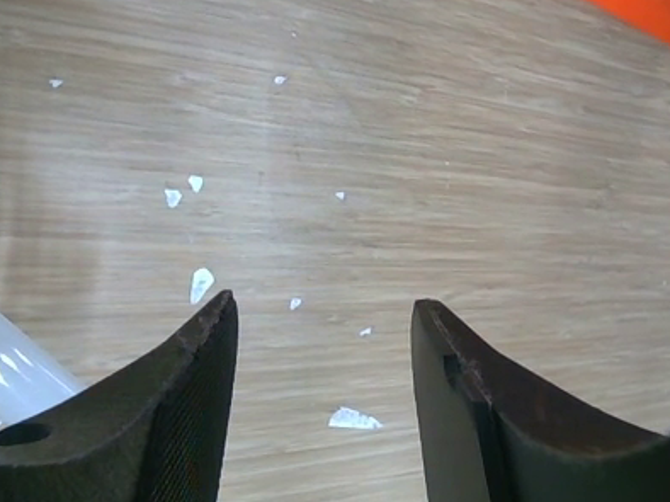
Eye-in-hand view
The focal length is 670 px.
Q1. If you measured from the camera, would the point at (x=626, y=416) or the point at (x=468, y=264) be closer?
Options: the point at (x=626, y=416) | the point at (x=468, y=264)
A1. the point at (x=468, y=264)

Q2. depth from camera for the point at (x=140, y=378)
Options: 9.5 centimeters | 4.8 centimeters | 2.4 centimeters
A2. 9.5 centimeters

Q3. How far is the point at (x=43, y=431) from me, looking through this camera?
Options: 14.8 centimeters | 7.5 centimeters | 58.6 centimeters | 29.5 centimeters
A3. 7.5 centimeters

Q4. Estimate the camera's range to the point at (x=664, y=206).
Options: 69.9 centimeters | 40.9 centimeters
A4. 40.9 centimeters

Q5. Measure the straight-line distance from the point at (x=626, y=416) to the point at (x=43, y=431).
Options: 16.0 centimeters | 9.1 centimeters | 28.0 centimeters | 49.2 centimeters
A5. 49.2 centimeters

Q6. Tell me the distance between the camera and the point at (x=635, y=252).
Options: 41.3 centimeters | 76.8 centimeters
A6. 41.3 centimeters

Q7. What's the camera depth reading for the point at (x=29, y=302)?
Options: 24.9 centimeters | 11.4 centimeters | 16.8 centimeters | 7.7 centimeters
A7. 24.9 centimeters

